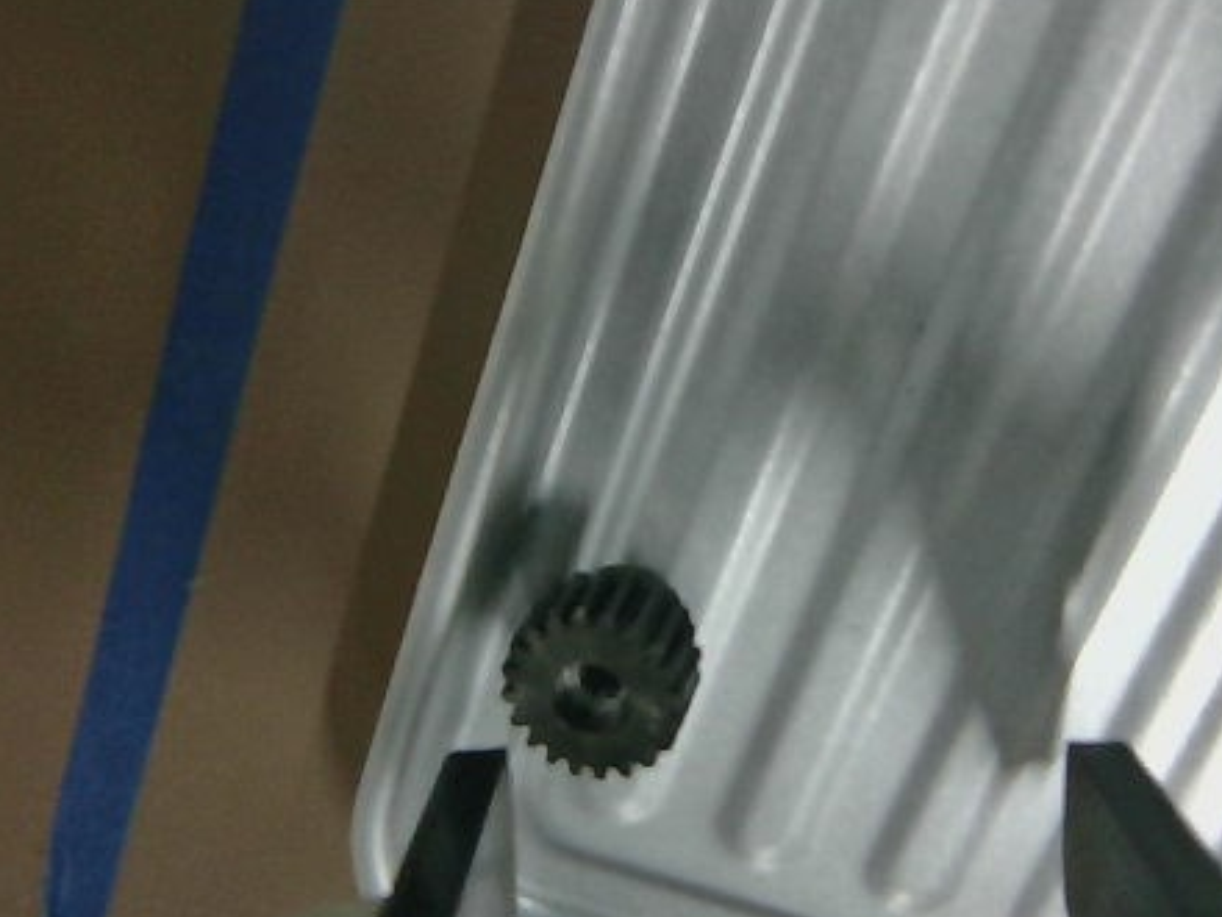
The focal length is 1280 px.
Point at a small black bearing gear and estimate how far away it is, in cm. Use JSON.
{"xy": [606, 659], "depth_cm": 14.2}
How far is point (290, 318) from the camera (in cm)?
14.5
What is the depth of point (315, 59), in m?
0.14
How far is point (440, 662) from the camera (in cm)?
15.7
